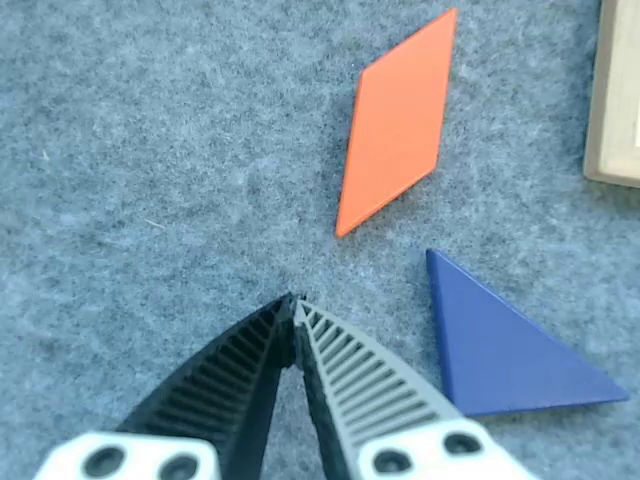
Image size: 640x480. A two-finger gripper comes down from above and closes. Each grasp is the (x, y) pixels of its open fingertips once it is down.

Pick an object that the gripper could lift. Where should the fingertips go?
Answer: [[435, 437], [547, 285]]

